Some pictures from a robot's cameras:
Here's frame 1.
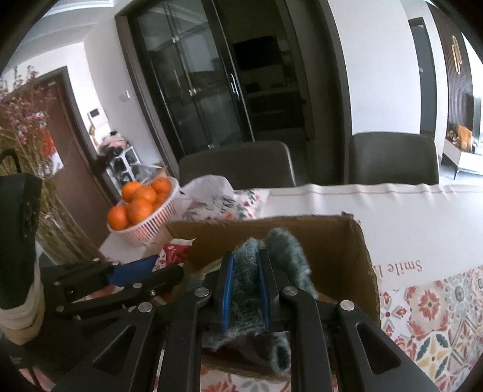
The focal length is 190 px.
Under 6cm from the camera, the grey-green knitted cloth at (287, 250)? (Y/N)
N
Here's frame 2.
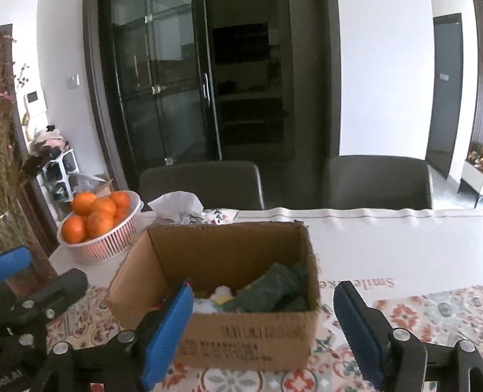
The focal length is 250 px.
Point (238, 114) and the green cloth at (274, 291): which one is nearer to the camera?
the green cloth at (274, 291)
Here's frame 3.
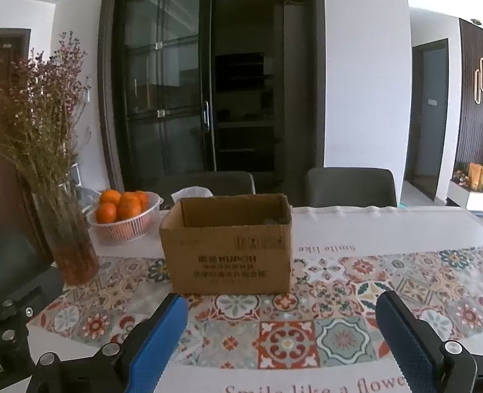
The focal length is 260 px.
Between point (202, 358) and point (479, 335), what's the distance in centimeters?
49.8cm
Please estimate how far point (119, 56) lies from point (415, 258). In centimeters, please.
212.3cm
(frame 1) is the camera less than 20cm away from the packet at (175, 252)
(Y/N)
Y
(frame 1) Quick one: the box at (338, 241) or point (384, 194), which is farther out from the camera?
point (384, 194)
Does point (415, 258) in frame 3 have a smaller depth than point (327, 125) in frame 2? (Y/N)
Y
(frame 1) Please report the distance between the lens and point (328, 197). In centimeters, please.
42.5cm
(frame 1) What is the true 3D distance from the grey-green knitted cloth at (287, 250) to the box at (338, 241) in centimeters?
10.9cm
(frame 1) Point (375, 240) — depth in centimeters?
29.2cm
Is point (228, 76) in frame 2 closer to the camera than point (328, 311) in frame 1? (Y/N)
N
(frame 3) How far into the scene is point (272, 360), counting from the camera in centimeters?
32.8cm
